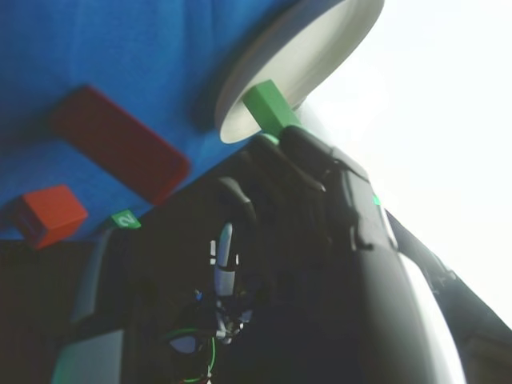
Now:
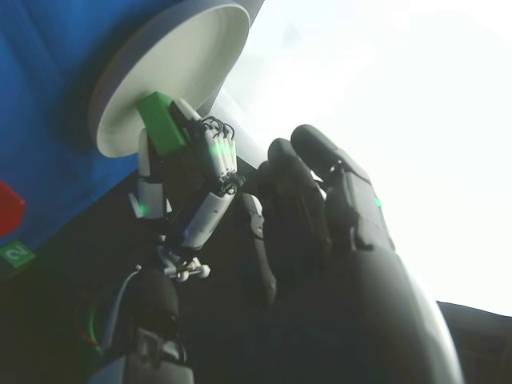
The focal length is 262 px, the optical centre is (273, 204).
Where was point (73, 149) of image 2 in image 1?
[194, 130]
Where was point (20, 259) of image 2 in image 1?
[129, 226]
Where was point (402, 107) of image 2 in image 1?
out of view
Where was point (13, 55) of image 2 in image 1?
[187, 28]
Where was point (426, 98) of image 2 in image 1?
out of view
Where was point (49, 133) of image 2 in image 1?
[184, 112]
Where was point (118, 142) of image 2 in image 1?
[232, 128]
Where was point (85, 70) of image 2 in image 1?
[232, 51]
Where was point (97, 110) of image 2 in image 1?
[233, 93]
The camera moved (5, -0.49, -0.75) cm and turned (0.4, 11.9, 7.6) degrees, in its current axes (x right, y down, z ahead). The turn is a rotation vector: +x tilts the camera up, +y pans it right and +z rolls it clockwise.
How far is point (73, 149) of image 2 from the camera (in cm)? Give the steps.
Match in image 1: (194, 130)
Lens distortion: small
With the camera's turn undone = (194, 130) rotated by (-0.4, -11.9, -7.6) degrees = (120, 141)
Parallax in x = 120 − 73 = 47 px
Pixels from centre = 120 − 273 = -153 px
Depth = (focal length × move right − pixels from centre × move ahead) ÷ parallax = (262 × 5 − (-153) × (-0.75)) ÷ 47 = (1310 − 114.75) ÷ 47 = 1195.25 ÷ 47 = 25.4 cm
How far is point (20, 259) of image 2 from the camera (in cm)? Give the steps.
Match in image 1: (129, 226)
Lens distortion: too large to triangulate
Estimated depth ≈ 30.7 cm
